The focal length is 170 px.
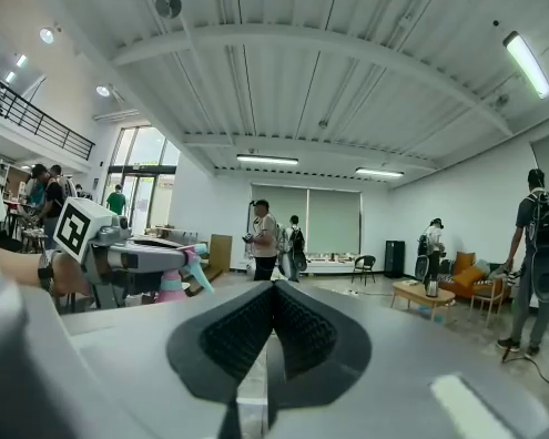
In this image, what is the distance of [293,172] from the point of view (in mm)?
4809

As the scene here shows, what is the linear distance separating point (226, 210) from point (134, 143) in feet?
16.543

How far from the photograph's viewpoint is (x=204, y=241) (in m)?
4.690

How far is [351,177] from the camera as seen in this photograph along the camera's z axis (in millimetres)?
4826

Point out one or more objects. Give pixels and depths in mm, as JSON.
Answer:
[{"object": "bottle", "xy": [173, 285], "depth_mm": 212}]

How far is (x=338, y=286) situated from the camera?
3.625m

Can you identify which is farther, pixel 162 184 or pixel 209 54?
pixel 162 184

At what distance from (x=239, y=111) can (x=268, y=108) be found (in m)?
0.463

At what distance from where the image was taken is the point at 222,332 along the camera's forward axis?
0.230 feet

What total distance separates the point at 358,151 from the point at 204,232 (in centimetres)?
444.3

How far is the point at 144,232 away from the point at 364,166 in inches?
267.41

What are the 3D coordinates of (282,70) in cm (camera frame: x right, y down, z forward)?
(8.1, -159.2, 139.1)

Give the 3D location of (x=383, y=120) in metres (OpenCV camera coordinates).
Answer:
(1.649, -1.460, 1.988)

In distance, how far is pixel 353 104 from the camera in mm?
1805

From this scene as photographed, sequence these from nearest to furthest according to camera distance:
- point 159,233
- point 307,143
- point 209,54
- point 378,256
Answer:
point 209,54 → point 307,143 → point 159,233 → point 378,256

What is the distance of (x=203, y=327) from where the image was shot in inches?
2.50

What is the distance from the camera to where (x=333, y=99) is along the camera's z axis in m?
1.774
